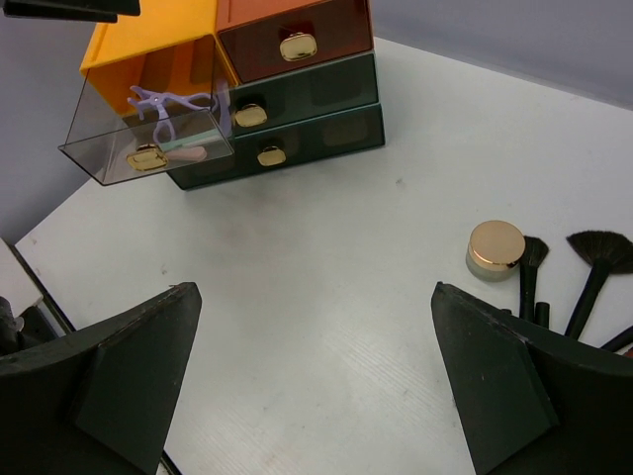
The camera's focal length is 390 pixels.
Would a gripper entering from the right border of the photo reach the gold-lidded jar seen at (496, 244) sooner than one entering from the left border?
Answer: yes
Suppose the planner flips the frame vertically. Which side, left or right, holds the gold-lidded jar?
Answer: right
